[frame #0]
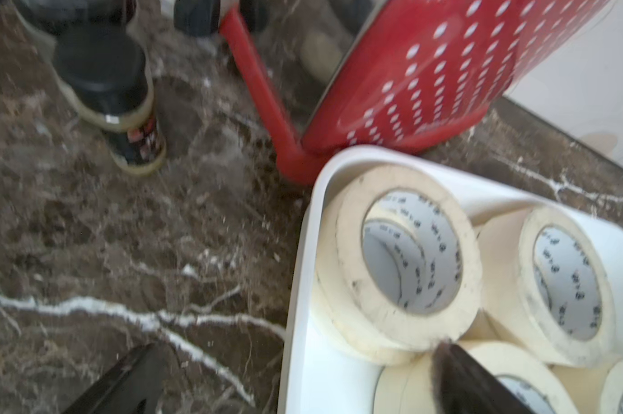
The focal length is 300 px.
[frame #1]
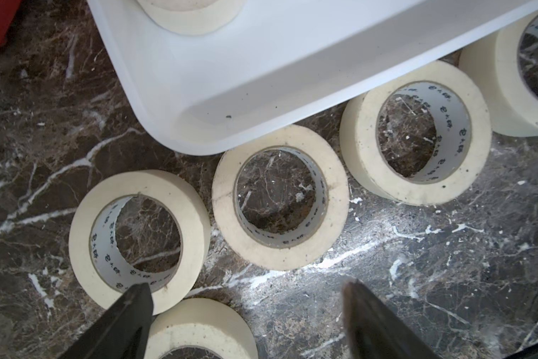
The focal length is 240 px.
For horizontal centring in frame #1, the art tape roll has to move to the right.
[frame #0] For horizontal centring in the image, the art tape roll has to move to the left.
